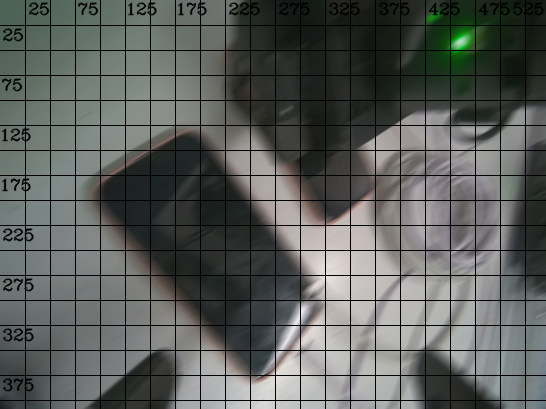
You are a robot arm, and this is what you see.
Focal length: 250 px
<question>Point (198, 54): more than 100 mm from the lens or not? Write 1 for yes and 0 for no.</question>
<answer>1</answer>
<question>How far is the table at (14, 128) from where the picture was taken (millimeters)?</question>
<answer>about 138 mm</answer>
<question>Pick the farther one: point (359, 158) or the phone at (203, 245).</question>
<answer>point (359, 158)</answer>
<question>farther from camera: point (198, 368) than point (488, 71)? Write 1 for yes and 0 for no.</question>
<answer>1</answer>
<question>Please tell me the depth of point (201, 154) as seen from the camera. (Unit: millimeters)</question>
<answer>about 169 mm</answer>
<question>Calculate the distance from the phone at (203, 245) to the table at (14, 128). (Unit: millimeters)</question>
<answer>about 119 mm</answer>
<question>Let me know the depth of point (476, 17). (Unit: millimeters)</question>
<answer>about 84 mm</answer>
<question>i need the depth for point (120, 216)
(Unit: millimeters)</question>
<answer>about 144 mm</answer>
